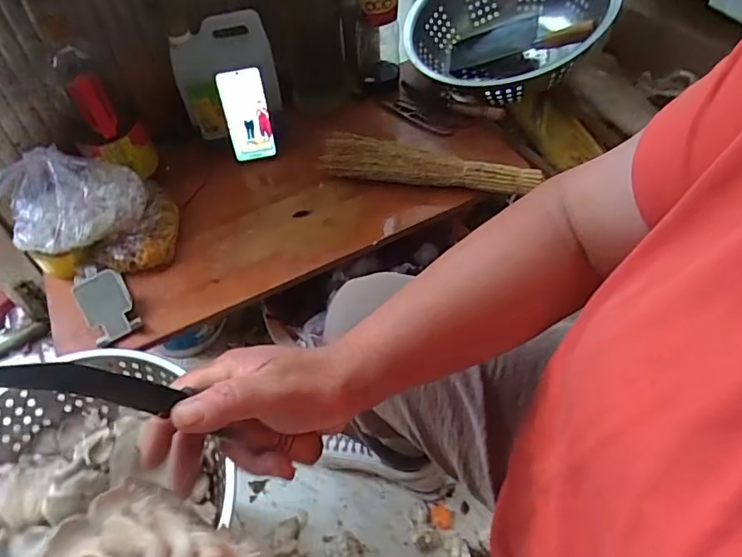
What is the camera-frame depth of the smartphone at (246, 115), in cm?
87.4
